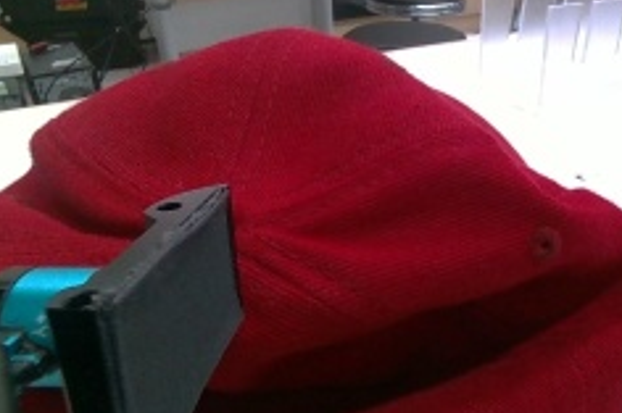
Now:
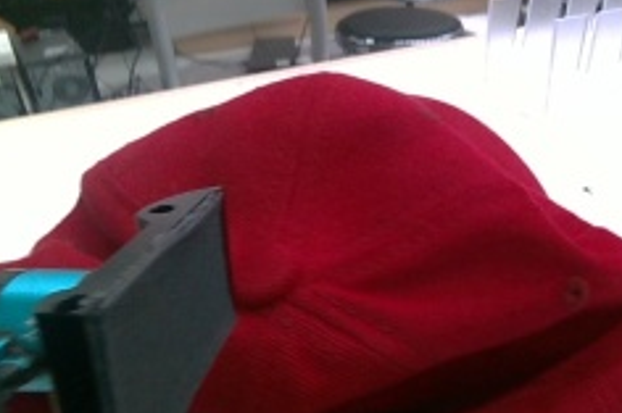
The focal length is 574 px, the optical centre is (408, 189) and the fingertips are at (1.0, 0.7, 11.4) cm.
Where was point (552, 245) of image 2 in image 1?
[519, 191]
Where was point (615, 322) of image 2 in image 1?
[596, 292]
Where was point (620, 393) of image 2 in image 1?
[600, 364]
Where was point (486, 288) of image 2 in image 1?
[445, 235]
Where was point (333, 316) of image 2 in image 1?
[273, 260]
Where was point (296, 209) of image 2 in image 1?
[246, 156]
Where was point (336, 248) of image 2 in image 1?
[283, 193]
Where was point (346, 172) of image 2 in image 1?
[302, 119]
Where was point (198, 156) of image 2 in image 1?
[152, 109]
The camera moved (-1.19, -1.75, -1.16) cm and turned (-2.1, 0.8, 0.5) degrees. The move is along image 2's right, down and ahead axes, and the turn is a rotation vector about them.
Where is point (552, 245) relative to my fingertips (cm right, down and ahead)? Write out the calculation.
Match in image 1: (519, 191)
Lens distortion: small
Without the rotation = (519, 191) rotated by (2.1, -0.8, -0.5) degrees = (511, 169)
Disparity in y = 169 - 245 = -76 px
Pixels from centre = 169 - 189 = -20 px
Depth = (focal length * move down - pixels from centre * move ahead) / disparity = (574 * (-1.75) - (-20) * (-1.16)) / (-76) = (-1004.5 - 23.2) / (-76) = -1027.7 / (-76) = 13.5 cm
Right of the camera = (x - centre x) * depth / focal length = (552 - 408) * 13.5 / 574 = 3.4 cm
Down from the camera = (y - centre y) * depth / focal length = (245 - 189) * 13.5 / 574 = 1.3 cm
From the fingertips = (right, down, depth) - fingertips = (3.4, 1.3, 13.5) - (1.0, 0.7, 11.4) = (2.4, 0.6, 2.1) cm
Would the fingertips close on that exact spot? no
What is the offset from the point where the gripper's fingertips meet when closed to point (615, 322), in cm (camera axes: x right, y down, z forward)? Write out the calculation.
Match in image 1: (596, 292)
Lens distortion: small
Without the rotation = (596, 292) rotated by (2.1, -0.8, -0.5) degrees = (587, 268)
Disparity in y = 268 - 322 = -54 px
Pixels from centre = 268 - 189 = 79 px
Depth = (focal length * move down - pixels from centre * move ahead) / disparity = (574 * (-1.75) - 79 * (-1.16)) / (-54) = (-1004.5 - (-91.64)) / (-54) = -912.86 / (-54) = 16.9 cm
Right of the camera = (x - centre x) * depth / focal length = (615 - 408) * 16.9 / 574 = 6.1 cm
Down from the camera = (y - centre y) * depth / focal length = (322 - 189) * 16.9 / 574 = 3.9 cm
From the fingertips = (right, down, depth) - fingertips = (6.1, 3.9, 16.9) - (1.0, 0.7, 11.4) = (5.1, 3.2, 5.5) cm
Would the fingertips close on that exact spot? no
